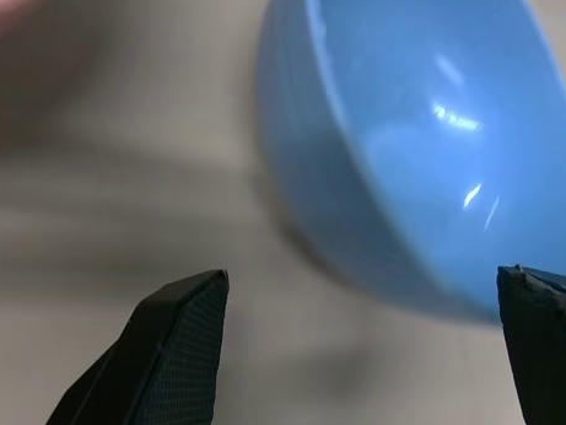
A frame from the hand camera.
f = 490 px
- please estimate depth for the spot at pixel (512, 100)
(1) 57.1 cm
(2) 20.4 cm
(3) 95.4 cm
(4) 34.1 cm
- (2)
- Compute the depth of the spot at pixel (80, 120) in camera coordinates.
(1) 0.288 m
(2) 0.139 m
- (2)
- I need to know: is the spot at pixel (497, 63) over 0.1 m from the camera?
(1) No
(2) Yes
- (2)
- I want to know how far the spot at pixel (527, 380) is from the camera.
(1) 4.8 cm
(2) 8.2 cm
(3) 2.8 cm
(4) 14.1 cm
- (2)
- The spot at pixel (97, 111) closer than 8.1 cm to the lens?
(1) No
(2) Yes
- (1)
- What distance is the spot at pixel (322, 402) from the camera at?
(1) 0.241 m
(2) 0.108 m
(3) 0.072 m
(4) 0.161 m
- (4)
